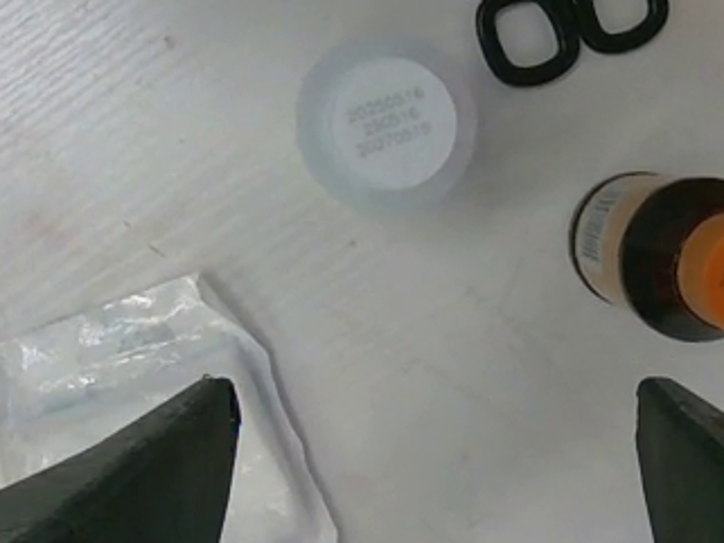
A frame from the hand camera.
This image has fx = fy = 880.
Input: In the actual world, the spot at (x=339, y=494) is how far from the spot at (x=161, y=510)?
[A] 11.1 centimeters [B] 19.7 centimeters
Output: B
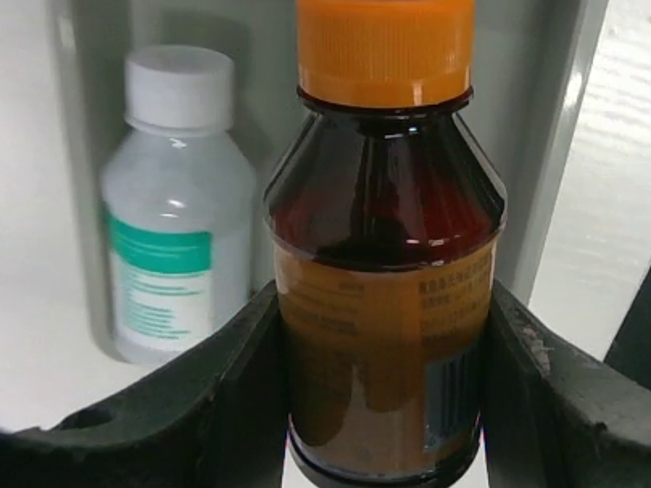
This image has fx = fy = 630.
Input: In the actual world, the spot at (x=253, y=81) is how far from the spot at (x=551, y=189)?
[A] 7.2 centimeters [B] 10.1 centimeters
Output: B
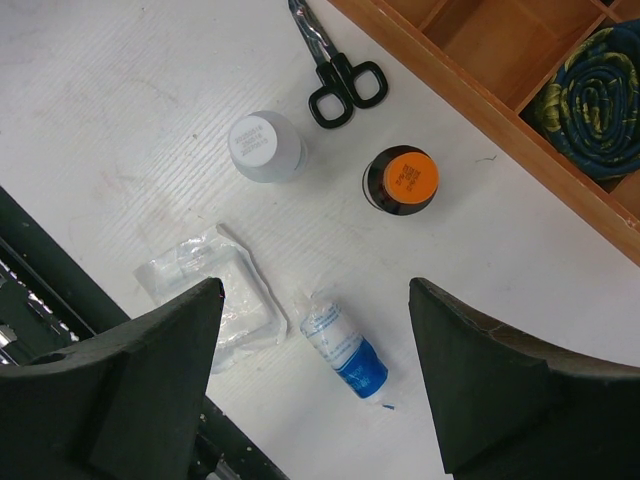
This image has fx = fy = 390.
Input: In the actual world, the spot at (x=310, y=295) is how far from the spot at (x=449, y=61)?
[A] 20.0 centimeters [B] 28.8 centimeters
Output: A
